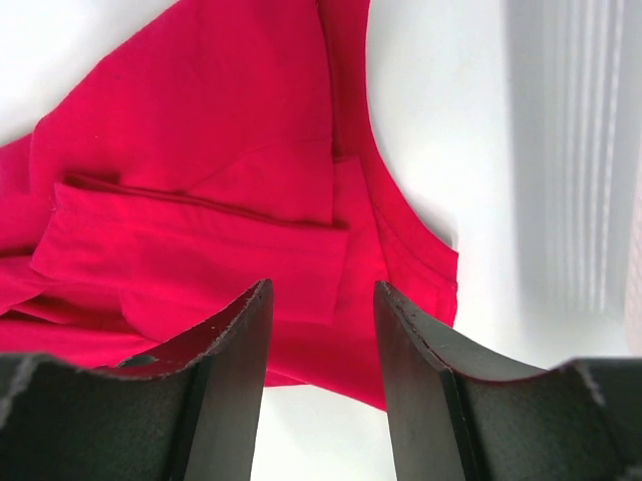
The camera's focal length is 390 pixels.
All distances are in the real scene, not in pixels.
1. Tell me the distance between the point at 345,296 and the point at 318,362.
about 2.0in
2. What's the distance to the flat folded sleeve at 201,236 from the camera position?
about 9.0in
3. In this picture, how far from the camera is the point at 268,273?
about 9.2in
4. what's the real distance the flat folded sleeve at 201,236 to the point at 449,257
about 5.6in
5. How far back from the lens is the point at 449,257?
about 8.6in
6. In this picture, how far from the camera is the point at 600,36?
about 6.7in
